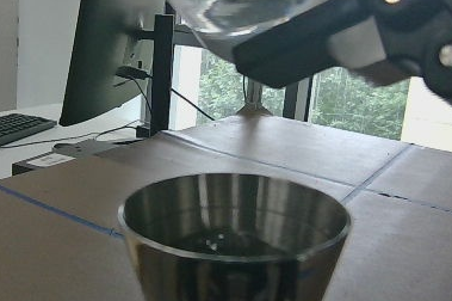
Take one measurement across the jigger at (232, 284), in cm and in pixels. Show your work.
Real size: about 3.8 cm
Endpoints: (140, 284), (328, 284)
Apparent size = 328 - 140 = 188 px
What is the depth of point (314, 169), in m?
0.968
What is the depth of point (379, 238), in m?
0.693
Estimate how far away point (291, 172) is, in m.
0.933
